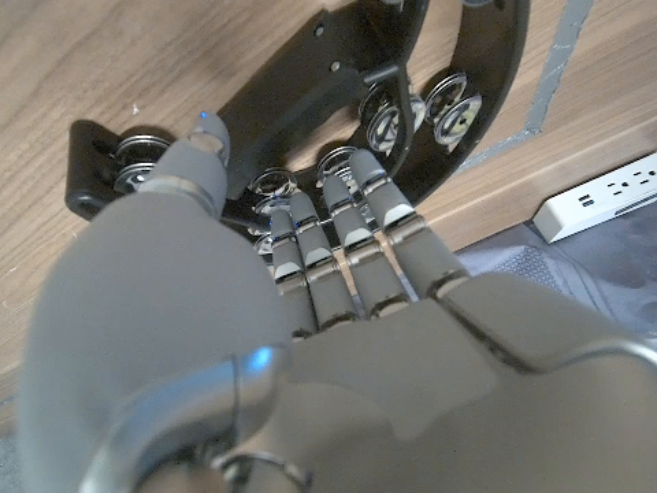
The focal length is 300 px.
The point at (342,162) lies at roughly 216 millimetres from the camera.
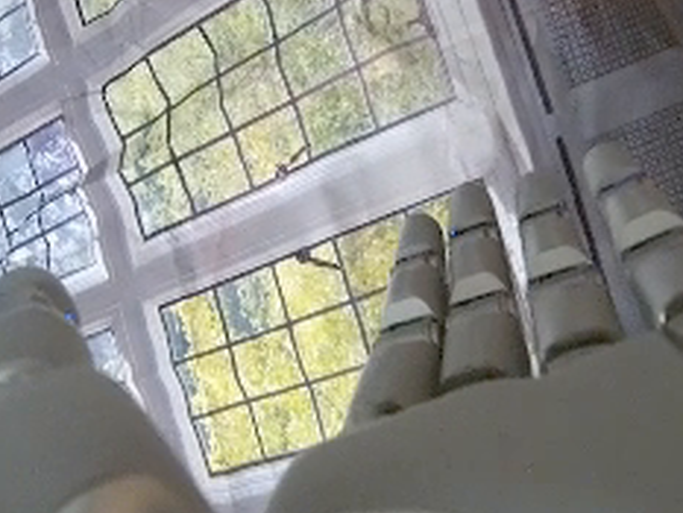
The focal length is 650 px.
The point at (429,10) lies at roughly 543 millimetres from the camera.
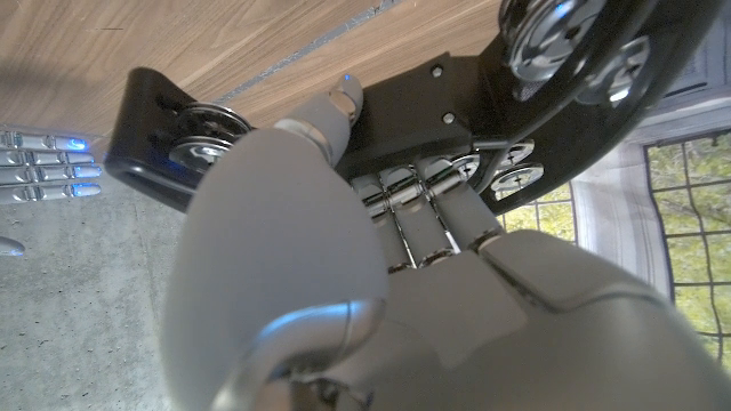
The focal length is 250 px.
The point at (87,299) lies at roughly 685 millimetres from the camera.
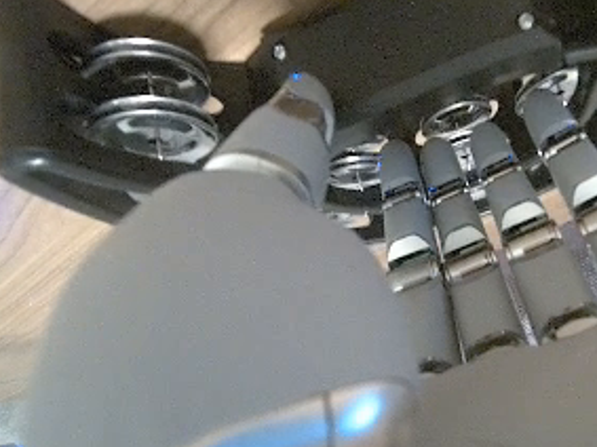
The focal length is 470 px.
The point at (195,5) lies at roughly 158 millimetres from the camera.
